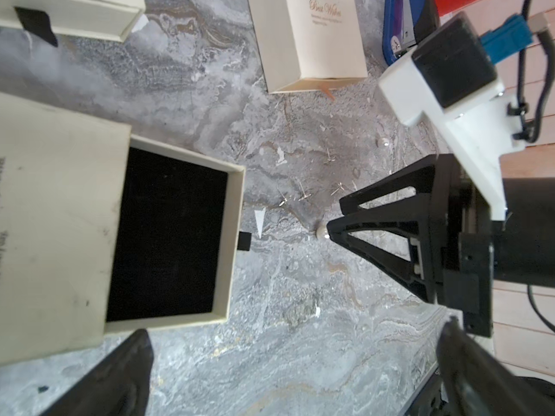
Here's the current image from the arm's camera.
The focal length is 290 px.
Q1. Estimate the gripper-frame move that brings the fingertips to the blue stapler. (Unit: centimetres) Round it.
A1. To land the fingertips on the blue stapler, translate the gripper 14cm to the right, 9cm up and 32cm forward.

